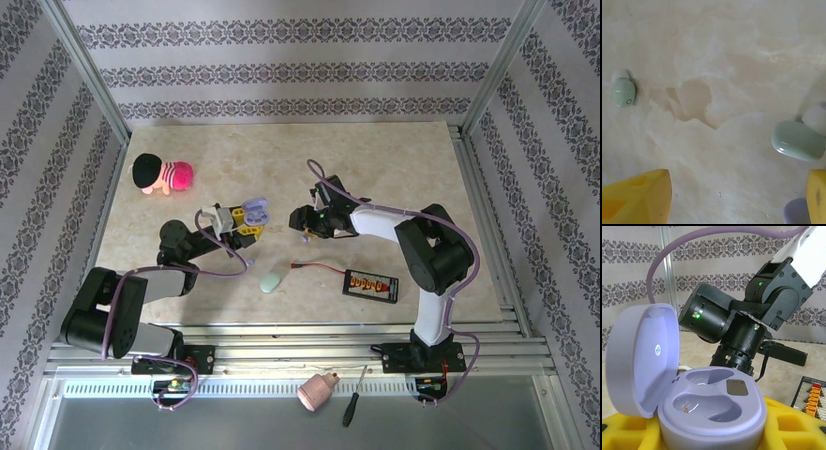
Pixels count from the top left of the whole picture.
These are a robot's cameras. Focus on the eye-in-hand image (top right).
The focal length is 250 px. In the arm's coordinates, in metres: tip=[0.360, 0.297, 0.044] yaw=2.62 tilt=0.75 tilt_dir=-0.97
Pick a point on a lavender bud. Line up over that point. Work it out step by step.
Lavender bud: at (795, 220)
Spot straight below the gripper: (781, 153)
Gap right in the picture ≈ 0.013 m
Gap up in the picture ≈ -0.023 m
Picture right, in the arm's axes = (cos(yaw), sin(yaw)) = (cos(2.62), sin(2.62)) = (-0.867, 0.498)
Picture up, in the arm's axes = (-sin(yaw), cos(yaw)) = (-0.498, -0.867)
Move = gap right × picture right + gap up × picture up = 0.013 × (-0.867, 0.498) + (-0.023) × (-0.498, -0.867) = (0.000, 0.026) m
New position = tip + move = (0.360, 0.297) + (0.000, 0.026) = (0.360, 0.323) m
Length of the move = √(0.000² + 0.026²) = 0.026 m
Lined up to begin with (within 0.02 m)? 0.026 ≥ 0.02, so no
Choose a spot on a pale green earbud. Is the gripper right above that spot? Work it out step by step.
Pale green earbud: at (798, 140)
Spot straight below the gripper: (781, 153)
Gap right in the picture ≈ 0.015 m
Gap up in the picture ≈ 0.013 m
Picture right, in the arm's axes = (cos(yaw), sin(yaw)) = (cos(2.62), sin(2.62)) = (-0.867, 0.498)
Picture up, in the arm's axes = (-sin(yaw), cos(yaw)) = (-0.498, -0.867)
Move = gap right × picture right + gap up × picture up = 0.015 × (-0.867, 0.498) + 0.013 × (-0.498, -0.867) = (-0.019, -0.004) m
New position = tip + move = (0.360, 0.297) + (-0.019, -0.004) = (0.341, 0.293) m
Length of the move = √((-0.019)² + (-0.004)²) = 0.019 m
Lined up (within 0.02 m)? 0.019 < 0.02, so yes
